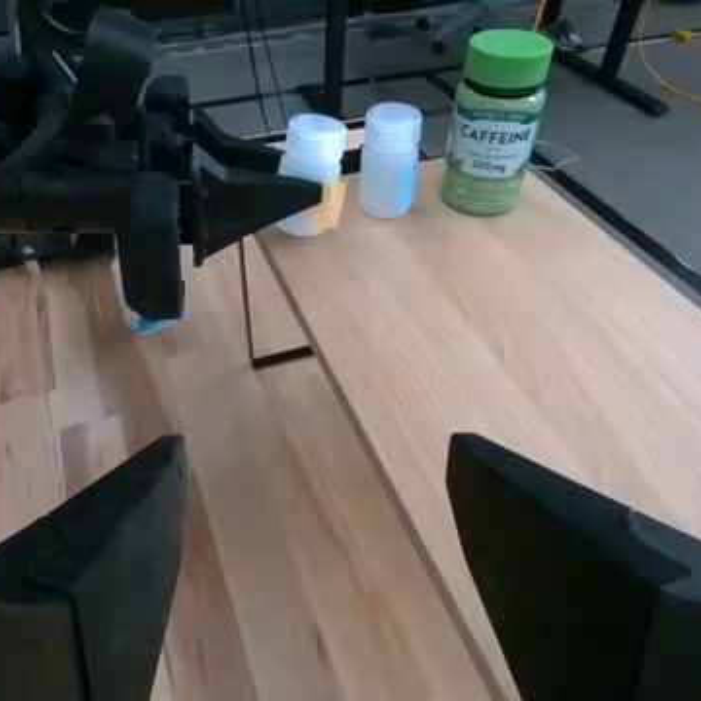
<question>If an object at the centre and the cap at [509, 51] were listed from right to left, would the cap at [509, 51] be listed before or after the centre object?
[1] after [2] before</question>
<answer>2</answer>
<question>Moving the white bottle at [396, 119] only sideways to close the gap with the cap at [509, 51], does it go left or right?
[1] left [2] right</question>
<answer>2</answer>
